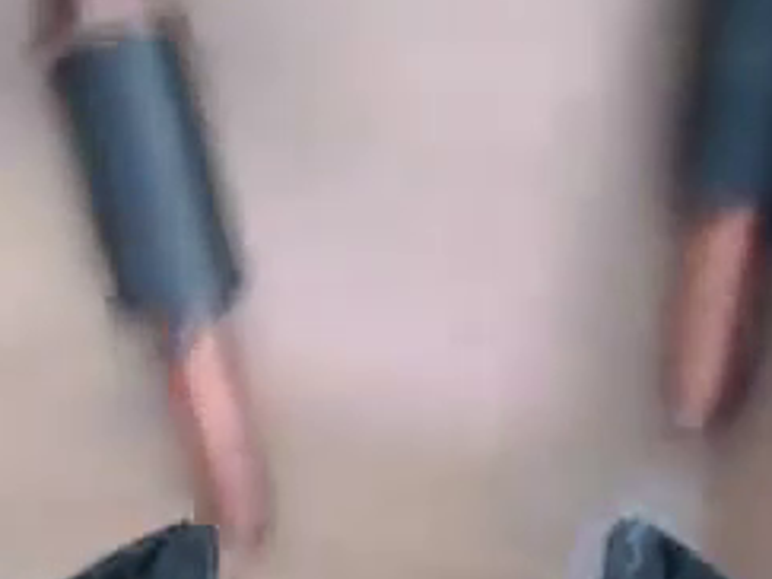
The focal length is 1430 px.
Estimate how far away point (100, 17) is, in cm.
16.8
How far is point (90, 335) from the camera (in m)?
0.187
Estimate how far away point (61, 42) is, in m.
0.169
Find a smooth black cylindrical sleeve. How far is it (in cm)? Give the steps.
Pixel: (128, 97)
Endpoints: (110, 40), (192, 321)
Apparent size = √((192 − 110)² + (321 − 40)²) = 293 px
Real size ≈ 3.5 cm
Depth = focal length × real size ÷ apparent size = 1430 × 3.5 ÷ 293 = 17.1 cm
